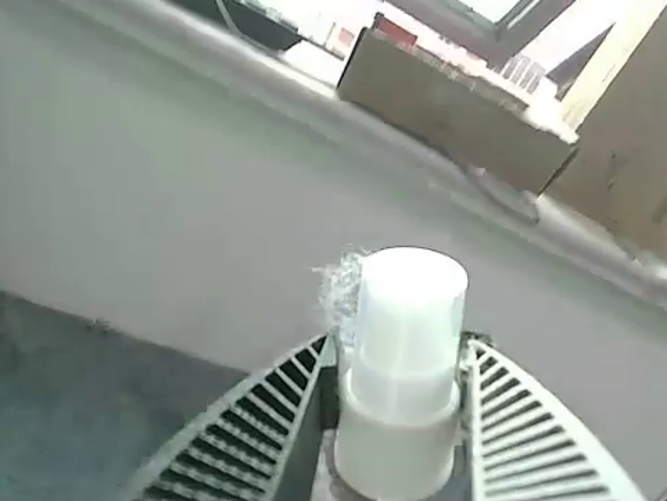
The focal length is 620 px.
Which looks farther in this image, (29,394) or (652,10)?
(652,10)

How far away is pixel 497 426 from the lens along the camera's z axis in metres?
0.100

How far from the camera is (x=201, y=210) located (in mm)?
518

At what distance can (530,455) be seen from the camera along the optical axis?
0.093 m

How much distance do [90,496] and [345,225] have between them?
0.274m

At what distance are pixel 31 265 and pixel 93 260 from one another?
48mm

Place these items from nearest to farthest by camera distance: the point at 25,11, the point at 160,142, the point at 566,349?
the point at 25,11 → the point at 160,142 → the point at 566,349

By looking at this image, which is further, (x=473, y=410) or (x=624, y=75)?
(x=624, y=75)

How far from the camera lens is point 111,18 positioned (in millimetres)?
436

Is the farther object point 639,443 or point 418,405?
point 639,443

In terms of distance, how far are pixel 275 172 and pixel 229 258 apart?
87mm

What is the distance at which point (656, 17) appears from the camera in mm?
519

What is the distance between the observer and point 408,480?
0.417 ft

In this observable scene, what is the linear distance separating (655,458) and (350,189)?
47.5 centimetres

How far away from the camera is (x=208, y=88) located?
473 mm

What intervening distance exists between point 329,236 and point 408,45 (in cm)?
16.8

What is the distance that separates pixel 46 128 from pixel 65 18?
8.3 cm

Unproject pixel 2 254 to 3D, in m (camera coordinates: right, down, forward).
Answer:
(-0.265, 0.003, 0.517)

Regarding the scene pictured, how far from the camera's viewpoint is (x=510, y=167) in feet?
1.631

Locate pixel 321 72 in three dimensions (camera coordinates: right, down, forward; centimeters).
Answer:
(-1.1, -15.3, 54.2)

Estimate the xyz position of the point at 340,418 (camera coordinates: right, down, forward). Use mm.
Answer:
(1, 35, 130)

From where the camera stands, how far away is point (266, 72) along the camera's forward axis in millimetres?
458

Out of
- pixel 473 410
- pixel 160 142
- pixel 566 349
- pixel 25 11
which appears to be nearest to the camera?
pixel 473 410
